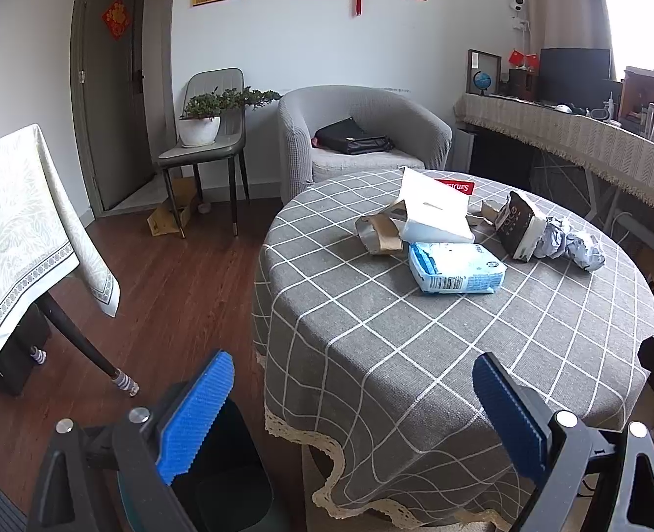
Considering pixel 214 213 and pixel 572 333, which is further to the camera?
pixel 214 213

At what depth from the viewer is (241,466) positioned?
523 millimetres

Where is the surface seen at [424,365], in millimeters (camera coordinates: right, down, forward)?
(59, 61, 170)

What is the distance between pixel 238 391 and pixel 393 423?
67.3cm

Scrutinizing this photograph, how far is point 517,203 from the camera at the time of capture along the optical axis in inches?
10.52

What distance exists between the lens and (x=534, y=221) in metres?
0.234

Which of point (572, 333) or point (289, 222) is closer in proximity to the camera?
point (572, 333)

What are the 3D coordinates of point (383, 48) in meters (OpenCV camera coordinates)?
(0.294, -1.230, 1.367)

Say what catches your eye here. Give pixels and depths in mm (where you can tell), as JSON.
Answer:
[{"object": "potted plant", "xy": [206, 124], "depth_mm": 1256}, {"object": "long covered desk", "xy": [623, 149]}, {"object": "white tissue box", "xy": [434, 213], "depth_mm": 259}, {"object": "pale cloth", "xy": [14, 237]}, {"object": "blue-white tissue pack", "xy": [456, 268], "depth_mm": 223}, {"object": "dark small carton", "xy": [518, 225], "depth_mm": 260}]

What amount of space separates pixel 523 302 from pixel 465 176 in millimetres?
364

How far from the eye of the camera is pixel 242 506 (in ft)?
1.475

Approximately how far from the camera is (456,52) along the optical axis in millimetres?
1356

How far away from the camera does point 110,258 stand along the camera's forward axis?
4.297 feet

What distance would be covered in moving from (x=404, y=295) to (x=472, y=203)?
24.6cm

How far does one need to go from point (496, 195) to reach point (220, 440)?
650 millimetres

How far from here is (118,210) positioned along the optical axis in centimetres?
185.6

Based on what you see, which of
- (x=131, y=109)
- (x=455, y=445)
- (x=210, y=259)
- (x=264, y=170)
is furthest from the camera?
(x=131, y=109)

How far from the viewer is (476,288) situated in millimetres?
217
